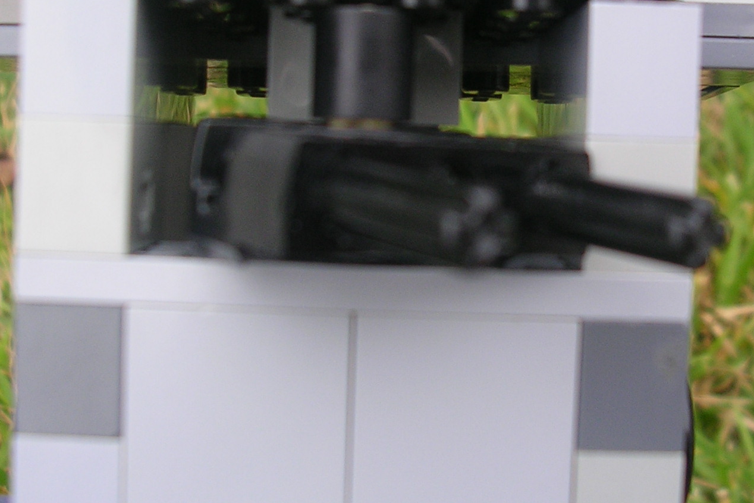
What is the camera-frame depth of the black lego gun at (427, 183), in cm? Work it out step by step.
Edge pixels: (191, 186), (721, 224)
Real size across the line of sight ≈ 4.0 cm
Size in the image = sqrt((721 - 191)^2 + (224 - 186)^2) = 531 px
Focal length ≈ 1340 px
Depth = focal length * real size / size in the image = 1340 * 4.0 / 531 = 10.1 cm
